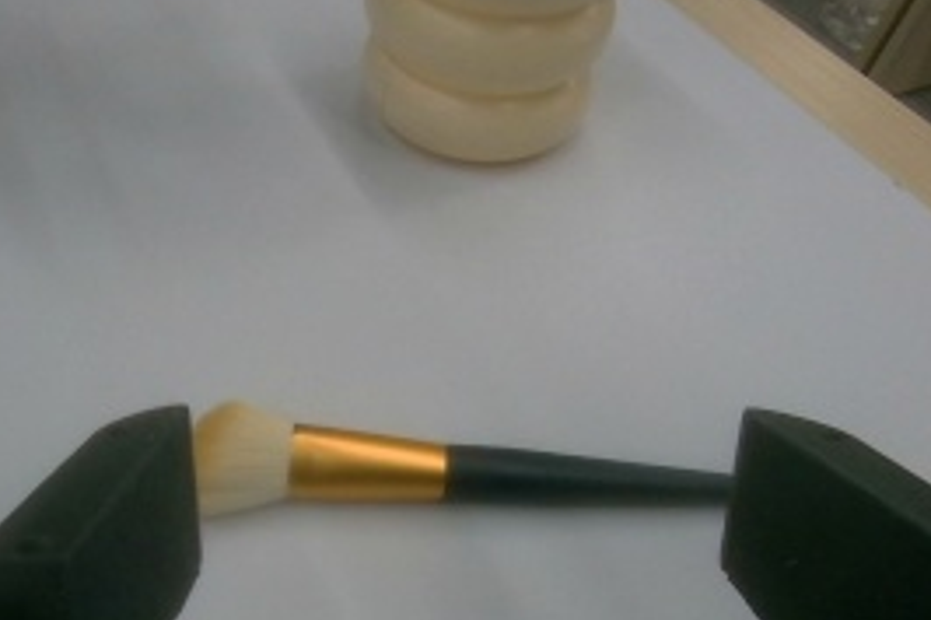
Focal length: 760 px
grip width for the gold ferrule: 19 millimeters
